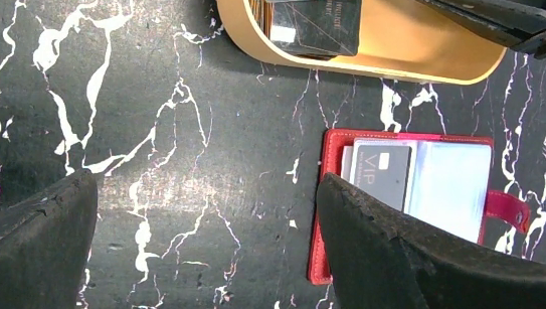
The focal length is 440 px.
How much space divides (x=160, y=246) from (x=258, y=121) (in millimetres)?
93

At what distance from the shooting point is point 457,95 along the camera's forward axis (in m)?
0.34

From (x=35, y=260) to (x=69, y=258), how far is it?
0.02m

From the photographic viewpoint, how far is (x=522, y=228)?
33.7cm

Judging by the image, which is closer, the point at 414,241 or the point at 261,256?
the point at 414,241

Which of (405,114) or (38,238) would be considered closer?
(38,238)

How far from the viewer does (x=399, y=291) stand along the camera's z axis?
9.1 centimetres

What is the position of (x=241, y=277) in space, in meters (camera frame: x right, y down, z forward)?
(-0.020, 0.076, 0.275)

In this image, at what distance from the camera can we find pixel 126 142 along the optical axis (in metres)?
0.23

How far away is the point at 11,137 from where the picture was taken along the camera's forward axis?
0.642ft

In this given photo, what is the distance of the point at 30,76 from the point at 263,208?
0.504ft

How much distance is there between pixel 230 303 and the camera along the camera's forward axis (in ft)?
0.90

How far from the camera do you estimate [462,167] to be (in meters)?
0.34

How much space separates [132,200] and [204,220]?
46 millimetres

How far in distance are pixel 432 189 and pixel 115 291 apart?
22.9cm

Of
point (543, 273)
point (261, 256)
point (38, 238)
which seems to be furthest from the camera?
point (261, 256)

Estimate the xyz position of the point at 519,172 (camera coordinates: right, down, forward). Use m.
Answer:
(0.203, 0.014, 0.393)

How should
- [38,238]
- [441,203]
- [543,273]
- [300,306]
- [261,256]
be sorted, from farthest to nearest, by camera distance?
[441,203] > [300,306] > [261,256] > [38,238] > [543,273]

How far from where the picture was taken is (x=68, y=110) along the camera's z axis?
207mm

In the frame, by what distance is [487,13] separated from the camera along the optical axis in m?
0.23

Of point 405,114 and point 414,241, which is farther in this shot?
point 405,114

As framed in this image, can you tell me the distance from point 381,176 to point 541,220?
0.669ft

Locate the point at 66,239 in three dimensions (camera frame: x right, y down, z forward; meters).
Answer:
(-0.056, 0.023, 0.114)
